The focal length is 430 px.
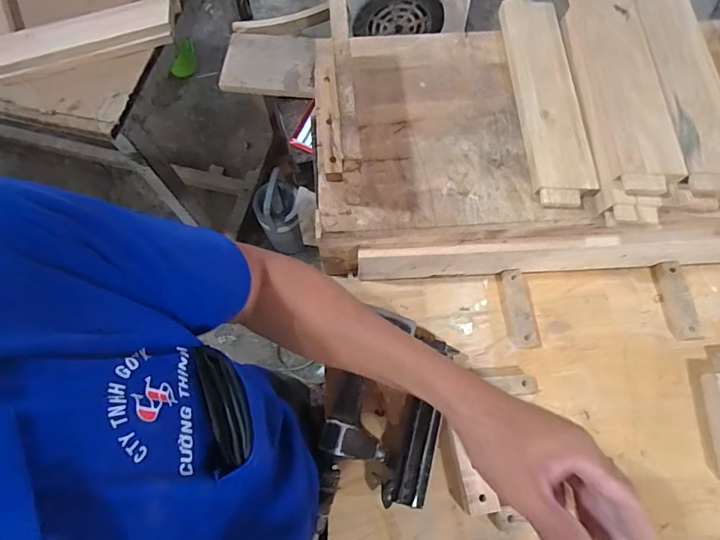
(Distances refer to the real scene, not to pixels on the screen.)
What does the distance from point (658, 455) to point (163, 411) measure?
0.630m

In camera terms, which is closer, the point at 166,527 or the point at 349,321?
the point at 166,527

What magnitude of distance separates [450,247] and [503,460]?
31.4cm

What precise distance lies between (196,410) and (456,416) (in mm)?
185

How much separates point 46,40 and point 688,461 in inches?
53.72

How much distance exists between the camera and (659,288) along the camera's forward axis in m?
0.652

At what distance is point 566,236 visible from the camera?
0.572 meters

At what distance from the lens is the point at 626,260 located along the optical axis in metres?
0.630

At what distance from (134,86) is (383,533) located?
93.0cm

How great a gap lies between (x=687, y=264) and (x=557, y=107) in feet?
1.132

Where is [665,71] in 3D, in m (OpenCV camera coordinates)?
(0.377, -0.244, 0.529)

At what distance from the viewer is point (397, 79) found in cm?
59.8

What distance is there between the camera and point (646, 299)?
0.649 meters

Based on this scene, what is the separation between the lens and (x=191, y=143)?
1.885 meters

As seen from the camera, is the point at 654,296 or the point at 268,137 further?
the point at 268,137

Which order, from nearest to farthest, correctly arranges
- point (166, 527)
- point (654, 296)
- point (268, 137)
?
point (166, 527) < point (654, 296) < point (268, 137)

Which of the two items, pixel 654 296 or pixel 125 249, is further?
pixel 654 296

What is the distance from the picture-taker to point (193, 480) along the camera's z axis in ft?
0.844

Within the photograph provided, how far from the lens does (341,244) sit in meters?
0.566

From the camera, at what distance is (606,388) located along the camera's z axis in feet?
1.980

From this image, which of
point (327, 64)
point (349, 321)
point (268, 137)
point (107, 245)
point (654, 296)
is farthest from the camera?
point (268, 137)

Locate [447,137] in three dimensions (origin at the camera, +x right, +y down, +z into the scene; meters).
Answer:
(0.116, -0.175, 0.570)

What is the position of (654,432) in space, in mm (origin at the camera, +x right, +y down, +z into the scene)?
(399, 221, 584)
